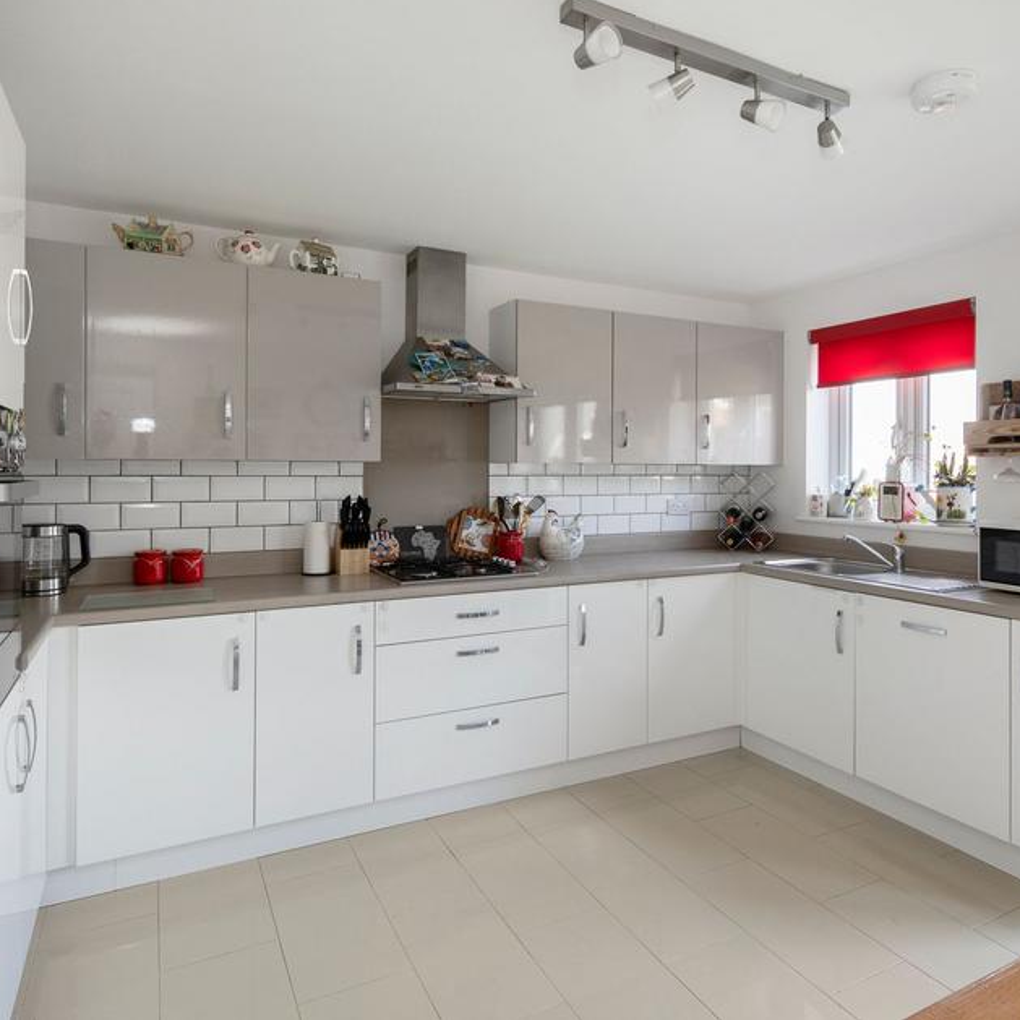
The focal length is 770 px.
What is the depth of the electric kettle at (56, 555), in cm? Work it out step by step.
Edges: (55, 522), (55, 596)
Physical size ≈ 26.0 cm
Size in the image = 596 − 522 = 74 px
Distance = focal length × physical size / size in the image = 770 × 26.0 / 74 = 270.5 cm
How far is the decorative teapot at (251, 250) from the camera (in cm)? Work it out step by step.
Edges: (217, 243), (277, 256)
Physical size ≈ 24.0 cm
Size in the image = √((277 − 217)² + (256 − 243)²) = 61 px
Distance = focal length × physical size / size in the image = 770 × 24.0 / 61 = 303.0 cm
